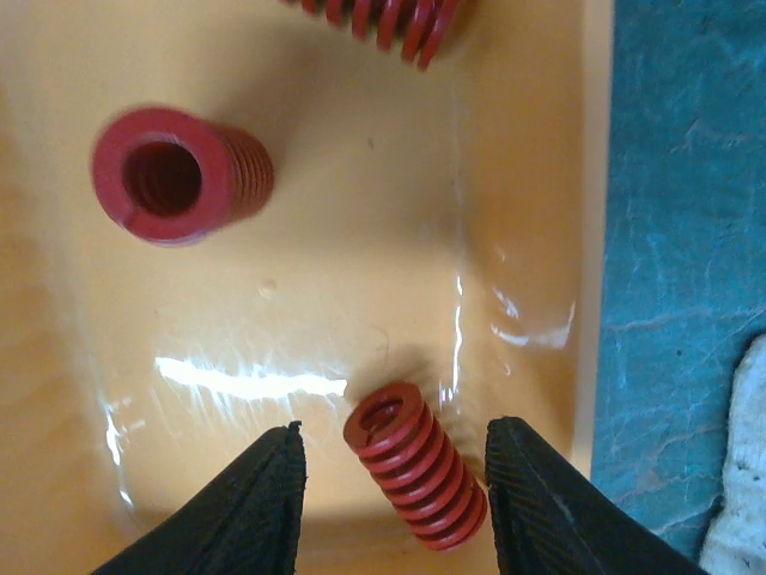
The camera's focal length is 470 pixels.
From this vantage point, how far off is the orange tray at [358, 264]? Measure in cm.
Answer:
15.9
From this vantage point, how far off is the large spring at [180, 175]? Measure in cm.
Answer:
11.8
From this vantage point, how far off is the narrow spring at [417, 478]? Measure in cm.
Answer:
14.9
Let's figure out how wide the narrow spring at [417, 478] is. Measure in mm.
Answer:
28
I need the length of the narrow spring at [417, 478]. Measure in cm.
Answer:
5.9
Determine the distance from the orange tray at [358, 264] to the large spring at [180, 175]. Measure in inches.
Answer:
2.5
